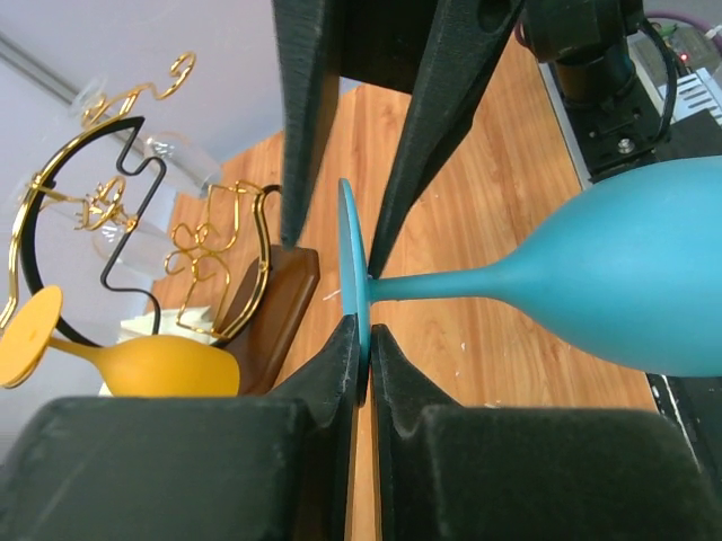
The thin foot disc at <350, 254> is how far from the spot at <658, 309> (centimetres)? 9.3cm
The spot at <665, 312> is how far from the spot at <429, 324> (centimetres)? 31.6cm
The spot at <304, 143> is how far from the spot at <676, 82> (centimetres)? 41.6cm
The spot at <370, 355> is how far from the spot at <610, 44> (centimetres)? 38.3cm
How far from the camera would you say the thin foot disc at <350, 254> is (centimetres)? 13.7cm
